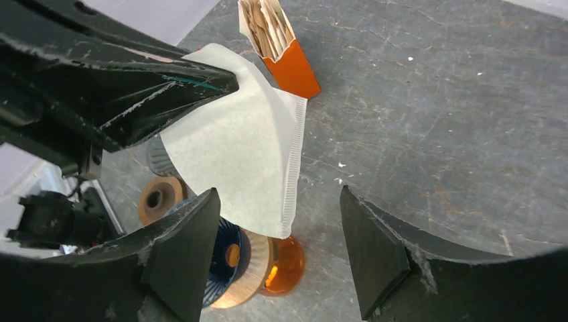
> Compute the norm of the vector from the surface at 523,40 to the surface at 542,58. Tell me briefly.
Around 37 millimetres, point to point.
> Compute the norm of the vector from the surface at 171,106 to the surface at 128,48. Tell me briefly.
Around 40 millimetres, point to point.
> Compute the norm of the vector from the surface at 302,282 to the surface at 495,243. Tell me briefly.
Around 240 millimetres, point to point.
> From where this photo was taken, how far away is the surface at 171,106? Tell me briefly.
Approximately 173 millimetres.
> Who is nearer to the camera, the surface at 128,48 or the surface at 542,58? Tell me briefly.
The surface at 128,48, it seems.
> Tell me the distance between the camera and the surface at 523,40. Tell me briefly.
Depth: 403 millimetres.
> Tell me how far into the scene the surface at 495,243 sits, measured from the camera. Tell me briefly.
Roughly 334 millimetres from the viewpoint.
